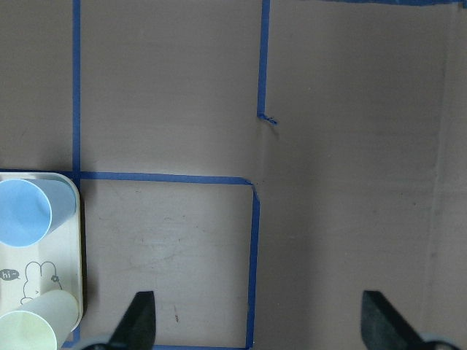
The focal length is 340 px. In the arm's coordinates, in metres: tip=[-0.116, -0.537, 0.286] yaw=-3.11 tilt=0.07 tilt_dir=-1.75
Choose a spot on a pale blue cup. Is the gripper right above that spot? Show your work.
Pale blue cup: pixel (36, 205)
Where the gripper would land: (243, 209)
Offset right in the image ≈ -0.275 m
Offset up in the image ≈ 0.011 m
Image right, in the arm's axes = (cos(yaw), sin(yaw)) = (cos(-3.11), sin(-3.11)) = (-1.000, -0.032)
Image up, in the arm's axes = (-sin(yaw), cos(yaw)) = (0.032, -1.000)
Move = offset right * image right + offset up * image up = -0.275 * (-1.000, -0.032) + 0.011 * (0.032, -1.000) = (0.275, -0.002) m
Target = tip + move = (-0.116, -0.537) + (0.275, -0.002) = (0.159, -0.539) m
Distance to move = sqrt(0.275^2 + (-0.002)^2) = 0.275 m
Lined up (within 0.02 m)? 0.275 >= 0.02, so no
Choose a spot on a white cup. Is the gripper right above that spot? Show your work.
White cup: pixel (20, 329)
Where the gripper would land: (243, 209)
Offset right in the image ≈ -0.290 m
Offset up in the image ≈ -0.145 m
Image right, in the arm's axes = (cos(yaw), sin(yaw)) = (cos(-3.11), sin(-3.11)) = (-1.000, -0.032)
Image up, in the arm's axes = (-sin(yaw), cos(yaw)) = (0.032, -1.000)
Move = offset right * image right + offset up * image up = -0.290 * (-1.000, -0.032) + (-0.145) * (0.032, -1.000) = (0.285, 0.154) m
Target = tip + move = (-0.116, -0.537) + (0.285, 0.154) = (0.169, -0.383) m
Distance to move = sqrt(0.285^2 + 0.154^2) = 0.324 m
Lined up (within 0.02 m)? 0.324 >= 0.02, so no
